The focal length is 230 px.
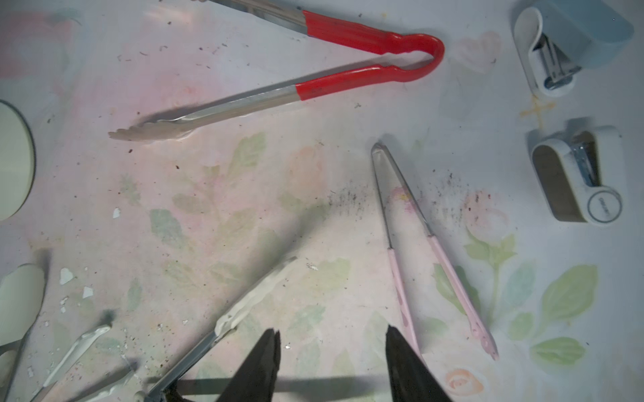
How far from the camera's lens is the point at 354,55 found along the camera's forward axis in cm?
21.2

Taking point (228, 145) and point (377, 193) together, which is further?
point (228, 145)

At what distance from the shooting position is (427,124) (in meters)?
0.202

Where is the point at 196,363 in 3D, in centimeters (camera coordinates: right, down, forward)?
(-12.7, 14.3, 22.2)

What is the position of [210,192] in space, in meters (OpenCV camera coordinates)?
(-0.121, -0.016, 0.237)

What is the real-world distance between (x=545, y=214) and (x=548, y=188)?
21mm

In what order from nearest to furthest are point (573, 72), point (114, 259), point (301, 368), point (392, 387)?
point (392, 387), point (573, 72), point (301, 368), point (114, 259)

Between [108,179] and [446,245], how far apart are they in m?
0.365

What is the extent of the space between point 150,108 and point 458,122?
313mm

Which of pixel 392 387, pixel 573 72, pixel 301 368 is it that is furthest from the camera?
pixel 301 368

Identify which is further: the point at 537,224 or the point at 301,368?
the point at 301,368

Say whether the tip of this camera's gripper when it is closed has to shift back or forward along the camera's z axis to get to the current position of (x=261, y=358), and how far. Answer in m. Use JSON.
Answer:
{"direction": "back", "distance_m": 0.020}

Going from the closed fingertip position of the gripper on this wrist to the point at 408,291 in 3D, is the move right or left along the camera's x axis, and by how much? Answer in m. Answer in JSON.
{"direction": "right", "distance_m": 0.075}

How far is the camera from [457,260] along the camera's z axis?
199 mm

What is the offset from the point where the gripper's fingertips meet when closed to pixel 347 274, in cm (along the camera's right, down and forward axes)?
(2.1, 0.8, 11.9)

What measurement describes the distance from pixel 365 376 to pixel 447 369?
73 mm

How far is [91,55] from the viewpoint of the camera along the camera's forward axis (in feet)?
0.851

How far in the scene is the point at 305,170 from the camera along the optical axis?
22.1 centimetres

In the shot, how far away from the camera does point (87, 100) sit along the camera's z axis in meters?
0.261

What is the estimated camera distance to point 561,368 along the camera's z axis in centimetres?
18.7

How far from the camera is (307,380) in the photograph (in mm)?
221

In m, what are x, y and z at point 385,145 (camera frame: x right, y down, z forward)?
(0.056, -0.054, 0.208)

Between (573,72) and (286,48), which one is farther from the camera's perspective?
(286,48)

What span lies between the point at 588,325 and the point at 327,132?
26.6cm

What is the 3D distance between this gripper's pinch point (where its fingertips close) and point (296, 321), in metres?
0.141

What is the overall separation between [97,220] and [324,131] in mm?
279

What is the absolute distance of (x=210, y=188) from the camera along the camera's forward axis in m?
0.237
